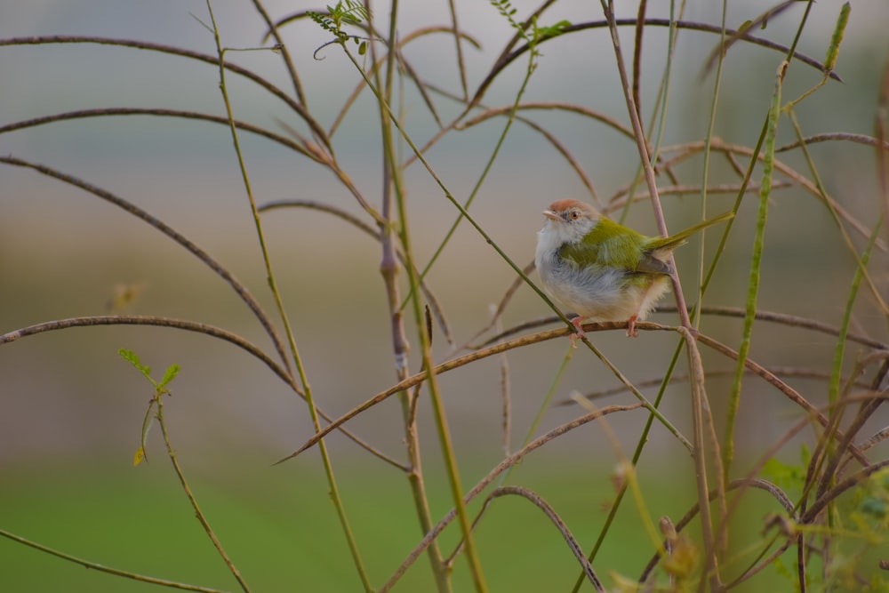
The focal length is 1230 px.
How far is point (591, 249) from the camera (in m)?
0.662
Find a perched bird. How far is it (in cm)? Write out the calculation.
Pixel: (604, 264)
Opposite edges: (536, 252), (668, 276)
Size in pixels = sqrt((668 - 536)^2 + (276 - 252)^2) = 134 px
Actual size: about 7.0 cm
Depth = focal length * actual size / size in pixels = 1230 * 7.0 / 134 = 64.3 cm
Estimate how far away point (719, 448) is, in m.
0.365
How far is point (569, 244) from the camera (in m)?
0.676
